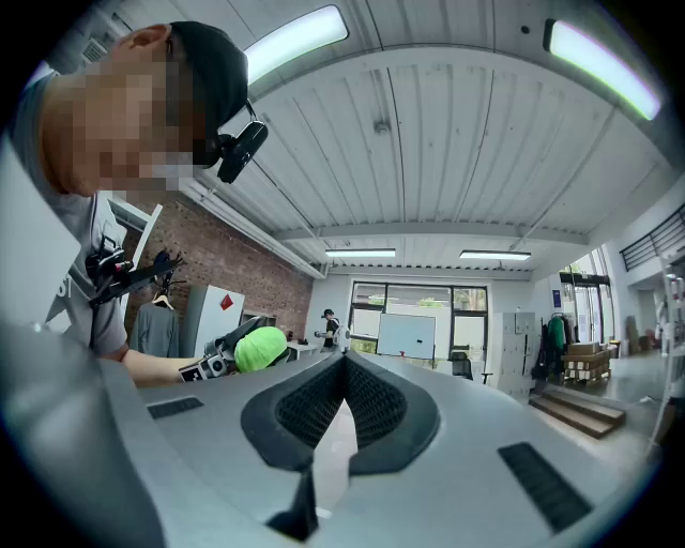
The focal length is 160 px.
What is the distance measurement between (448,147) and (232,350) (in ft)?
6.126

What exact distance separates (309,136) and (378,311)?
388.3 cm

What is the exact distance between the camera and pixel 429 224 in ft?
6.737

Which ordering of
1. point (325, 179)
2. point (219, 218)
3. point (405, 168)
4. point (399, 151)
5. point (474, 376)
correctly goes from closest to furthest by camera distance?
1. point (399, 151)
2. point (405, 168)
3. point (325, 179)
4. point (219, 218)
5. point (474, 376)

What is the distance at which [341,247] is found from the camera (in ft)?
10.981

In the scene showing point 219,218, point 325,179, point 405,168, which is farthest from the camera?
point 219,218

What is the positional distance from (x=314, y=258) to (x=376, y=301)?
198.4 centimetres

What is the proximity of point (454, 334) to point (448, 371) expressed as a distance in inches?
117.58

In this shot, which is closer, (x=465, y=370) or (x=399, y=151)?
(x=399, y=151)

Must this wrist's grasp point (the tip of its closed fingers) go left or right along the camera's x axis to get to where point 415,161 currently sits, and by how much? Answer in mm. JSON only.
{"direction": "right", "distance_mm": 708}

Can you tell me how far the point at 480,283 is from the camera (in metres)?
3.228

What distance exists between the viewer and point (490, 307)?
9.846 feet

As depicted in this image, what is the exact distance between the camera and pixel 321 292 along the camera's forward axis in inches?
177.84

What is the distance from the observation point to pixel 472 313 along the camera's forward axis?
10.739 feet

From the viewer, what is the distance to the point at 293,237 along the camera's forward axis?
111.38 inches

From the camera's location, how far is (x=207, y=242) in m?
1.891

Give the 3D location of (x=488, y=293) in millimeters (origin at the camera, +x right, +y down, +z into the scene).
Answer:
(3566, 495, 3125)

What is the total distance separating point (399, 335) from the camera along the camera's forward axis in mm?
3200

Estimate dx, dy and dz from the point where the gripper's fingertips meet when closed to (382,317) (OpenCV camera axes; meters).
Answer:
(0.903, 0.912, 3.322)

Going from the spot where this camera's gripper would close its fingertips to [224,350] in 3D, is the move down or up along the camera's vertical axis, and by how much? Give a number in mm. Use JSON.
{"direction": "down", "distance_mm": 92}

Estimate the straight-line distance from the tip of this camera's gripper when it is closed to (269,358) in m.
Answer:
0.169

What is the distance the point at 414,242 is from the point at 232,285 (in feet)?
10.353

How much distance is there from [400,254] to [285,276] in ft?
8.374

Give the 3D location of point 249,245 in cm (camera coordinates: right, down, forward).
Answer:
(-162.0, -49.1, 261.3)

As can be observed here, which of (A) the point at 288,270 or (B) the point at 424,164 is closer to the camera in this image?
(B) the point at 424,164

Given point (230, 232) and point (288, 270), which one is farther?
point (288, 270)

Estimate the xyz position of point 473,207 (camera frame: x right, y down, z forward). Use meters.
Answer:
(1.636, -0.825, 1.600)
